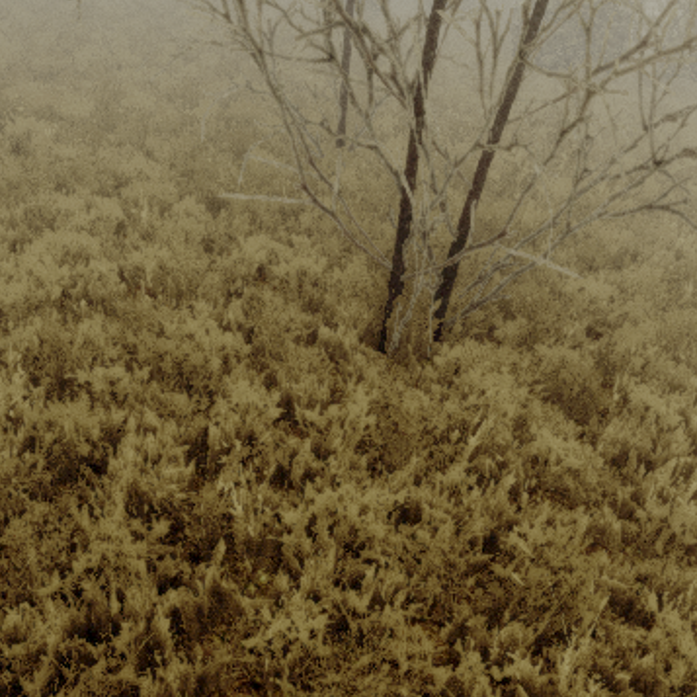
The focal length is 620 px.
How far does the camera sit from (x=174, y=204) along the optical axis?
723 centimetres

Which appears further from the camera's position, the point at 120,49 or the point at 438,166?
the point at 120,49

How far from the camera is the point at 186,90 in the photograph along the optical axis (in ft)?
38.6

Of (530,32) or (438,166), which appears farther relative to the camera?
(438,166)

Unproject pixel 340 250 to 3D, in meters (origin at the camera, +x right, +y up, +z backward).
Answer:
(-0.10, 1.12, -7.03)

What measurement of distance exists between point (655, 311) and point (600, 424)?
1.87 meters

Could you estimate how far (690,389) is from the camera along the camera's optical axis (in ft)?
17.6

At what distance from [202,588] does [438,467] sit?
189cm

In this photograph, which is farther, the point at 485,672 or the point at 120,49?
the point at 120,49

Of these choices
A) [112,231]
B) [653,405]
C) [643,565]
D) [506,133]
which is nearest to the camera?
[643,565]

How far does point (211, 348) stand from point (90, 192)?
12.0 ft

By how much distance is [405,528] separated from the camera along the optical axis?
3770 millimetres

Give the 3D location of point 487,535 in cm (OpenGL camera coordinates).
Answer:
(87, -118, -402)

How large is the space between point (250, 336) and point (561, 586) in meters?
3.41

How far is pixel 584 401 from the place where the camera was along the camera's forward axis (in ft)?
17.1

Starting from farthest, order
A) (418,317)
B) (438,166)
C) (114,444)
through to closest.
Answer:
(438,166) > (418,317) > (114,444)

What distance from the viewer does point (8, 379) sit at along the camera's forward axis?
4640 millimetres

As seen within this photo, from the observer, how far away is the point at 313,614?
328cm

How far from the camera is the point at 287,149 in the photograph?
973cm

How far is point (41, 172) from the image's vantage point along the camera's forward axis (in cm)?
748

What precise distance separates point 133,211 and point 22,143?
11.3 feet

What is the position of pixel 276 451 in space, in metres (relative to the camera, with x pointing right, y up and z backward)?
(-0.47, -0.66, -4.06)

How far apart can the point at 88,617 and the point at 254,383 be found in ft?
6.70
